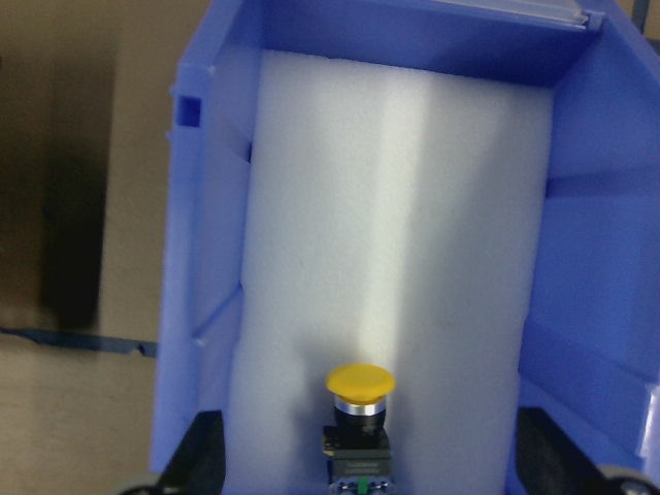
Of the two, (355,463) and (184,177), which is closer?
(184,177)

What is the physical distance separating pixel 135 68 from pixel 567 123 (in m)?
0.260

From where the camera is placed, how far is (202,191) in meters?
0.173

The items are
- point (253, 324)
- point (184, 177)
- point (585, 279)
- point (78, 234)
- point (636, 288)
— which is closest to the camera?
point (184, 177)

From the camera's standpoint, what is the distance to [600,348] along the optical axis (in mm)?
221

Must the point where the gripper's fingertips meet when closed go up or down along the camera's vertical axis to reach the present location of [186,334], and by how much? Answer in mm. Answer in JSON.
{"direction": "up", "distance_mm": 26}

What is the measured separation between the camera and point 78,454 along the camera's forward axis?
31.7cm

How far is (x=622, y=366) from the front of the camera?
206mm

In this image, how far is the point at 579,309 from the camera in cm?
24.2

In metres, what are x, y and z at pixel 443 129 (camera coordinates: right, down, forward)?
(0.065, -0.069, 0.281)

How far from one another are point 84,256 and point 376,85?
0.693ft

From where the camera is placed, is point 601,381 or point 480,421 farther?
point 480,421

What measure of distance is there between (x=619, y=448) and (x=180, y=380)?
183 millimetres

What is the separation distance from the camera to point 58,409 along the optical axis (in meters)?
0.314

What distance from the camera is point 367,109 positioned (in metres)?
0.278

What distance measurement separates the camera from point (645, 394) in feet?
0.626

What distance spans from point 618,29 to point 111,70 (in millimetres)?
286

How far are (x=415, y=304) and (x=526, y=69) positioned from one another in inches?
5.88

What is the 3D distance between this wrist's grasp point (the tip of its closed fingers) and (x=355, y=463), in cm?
11.7

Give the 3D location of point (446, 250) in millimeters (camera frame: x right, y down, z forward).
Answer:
(68, 1, 285)

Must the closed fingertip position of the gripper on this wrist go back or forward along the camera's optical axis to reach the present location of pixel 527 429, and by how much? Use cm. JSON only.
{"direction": "back", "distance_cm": 2.4}

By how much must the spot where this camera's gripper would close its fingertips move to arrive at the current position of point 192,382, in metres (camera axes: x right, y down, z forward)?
(-0.064, -0.008, 0.018)

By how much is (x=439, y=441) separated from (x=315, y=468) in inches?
3.06

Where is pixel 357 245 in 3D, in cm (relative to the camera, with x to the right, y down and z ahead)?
(1.5, -0.1, 28.2)

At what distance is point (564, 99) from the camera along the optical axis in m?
0.273

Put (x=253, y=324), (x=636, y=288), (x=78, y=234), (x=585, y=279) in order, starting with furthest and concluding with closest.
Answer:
(x=78, y=234) → (x=253, y=324) → (x=585, y=279) → (x=636, y=288)
